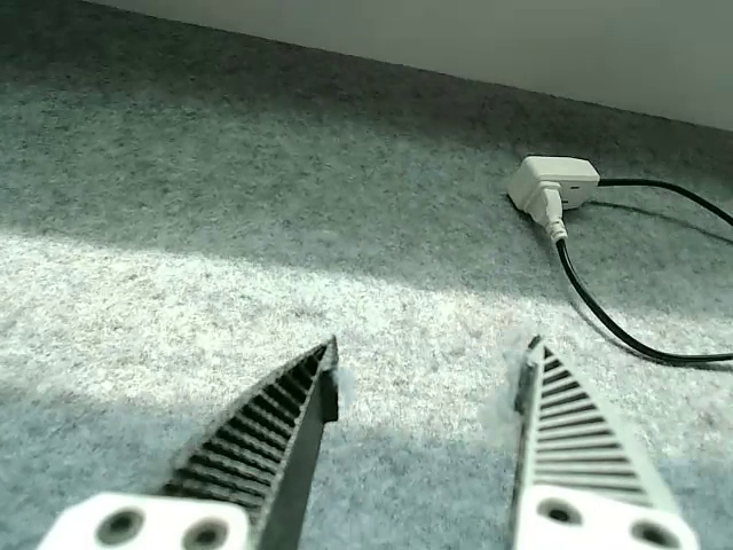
Q: Looking at this photo, what's the depth of the plug at x=552, y=211?
A: Approximately 29.2 centimeters
Q: Depth-wise, which is further back, the surface at x=410, y=127 or the socket at x=557, y=178?
A: The surface at x=410, y=127
Q: Pick the nearer of the surface at x=52, y=116 and the surface at x=575, y=515.
A: The surface at x=575, y=515
Q: Guess how far the surface at x=504, y=379 is from the lens.
A: Approximately 23.2 centimeters
